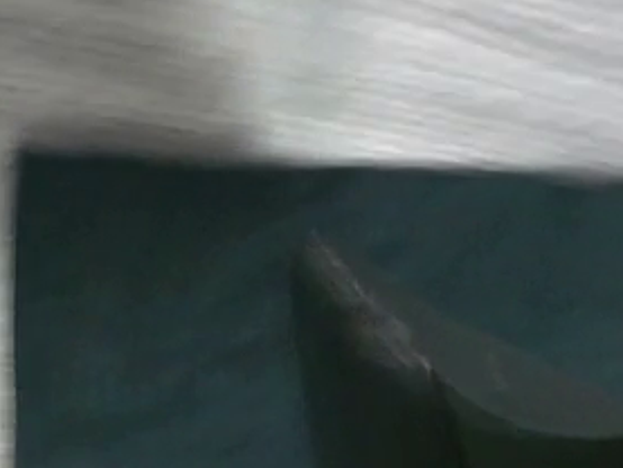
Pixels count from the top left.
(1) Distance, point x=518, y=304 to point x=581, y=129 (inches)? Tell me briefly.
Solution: roughly 1.6 in
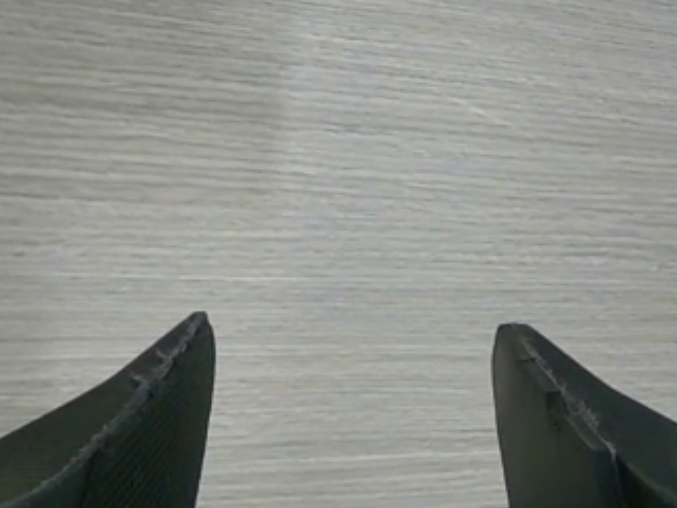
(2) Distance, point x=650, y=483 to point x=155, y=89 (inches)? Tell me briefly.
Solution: roughly 8.6 in
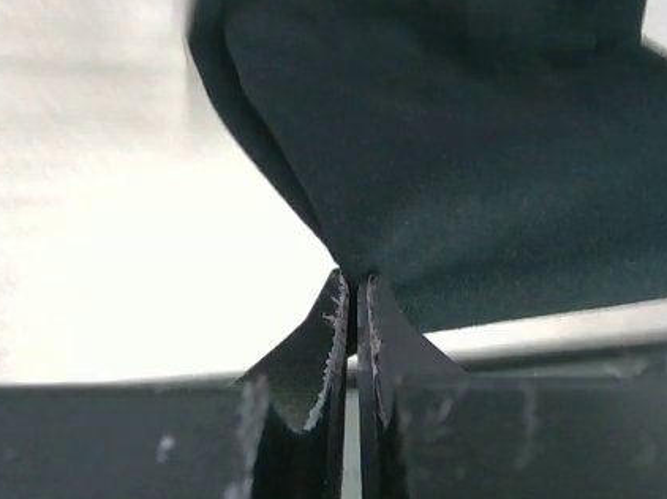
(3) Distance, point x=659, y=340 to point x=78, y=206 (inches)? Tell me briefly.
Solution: roughly 16.5 in
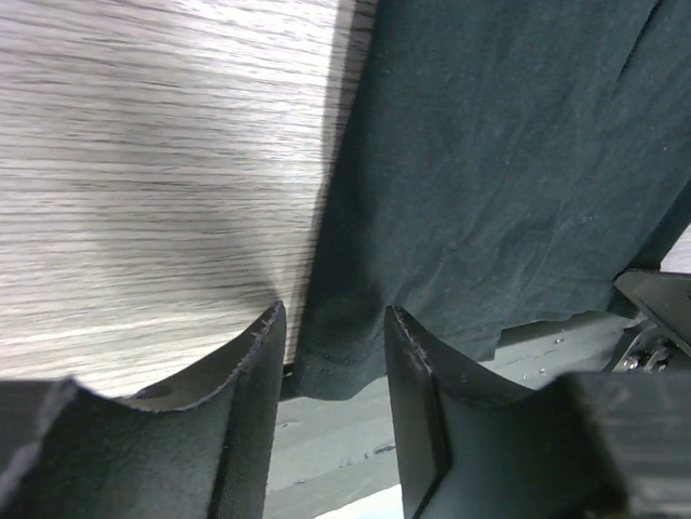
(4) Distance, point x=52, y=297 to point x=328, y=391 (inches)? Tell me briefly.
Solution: roughly 4.2 in
